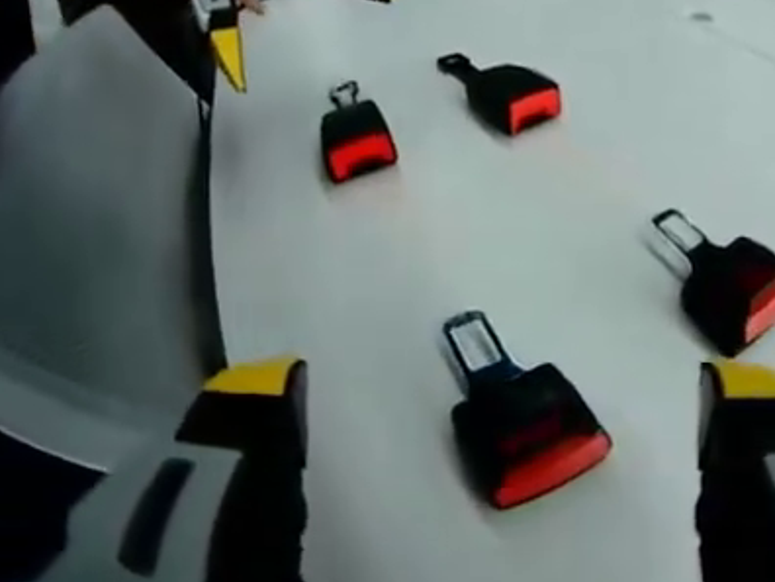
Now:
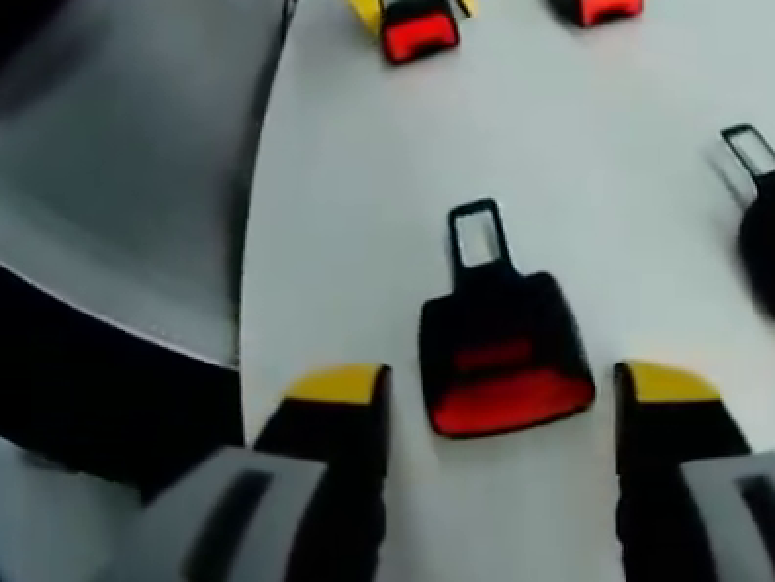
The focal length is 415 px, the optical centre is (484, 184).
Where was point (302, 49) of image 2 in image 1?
[232, 163]
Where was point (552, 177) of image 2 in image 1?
[516, 280]
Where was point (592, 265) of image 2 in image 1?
[569, 349]
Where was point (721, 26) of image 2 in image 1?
[629, 116]
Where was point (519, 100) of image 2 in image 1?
[468, 212]
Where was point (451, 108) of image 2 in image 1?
[405, 225]
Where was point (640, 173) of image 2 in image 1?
[590, 264]
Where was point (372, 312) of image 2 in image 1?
[387, 425]
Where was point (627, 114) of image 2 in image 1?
[566, 214]
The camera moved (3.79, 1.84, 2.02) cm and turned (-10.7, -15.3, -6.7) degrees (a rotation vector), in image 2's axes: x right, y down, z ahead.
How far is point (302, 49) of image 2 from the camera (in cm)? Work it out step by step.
Same point in image 1: (232, 163)
Lens distortion: too large to triangulate
Depth by eye ≈ 33.0 cm
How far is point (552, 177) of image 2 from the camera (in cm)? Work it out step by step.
Same point in image 1: (516, 280)
Lens distortion: small
Without the rotation = (516, 280) rotated by (10.7, 15.3, 6.7) degrees = (623, 213)
Disparity in x = 623 − 552 = 71 px
Pixels from centre = 623 − 484 = 139 px
Depth = (focal length × move right − pixels from centre × move ahead) ÷ disparity = (415 × 3.79 − 139 × 2.02) ÷ 71 = (1572.85 − 280.78) ÷ 71 = 1292.07 ÷ 71 = 18.2 cm
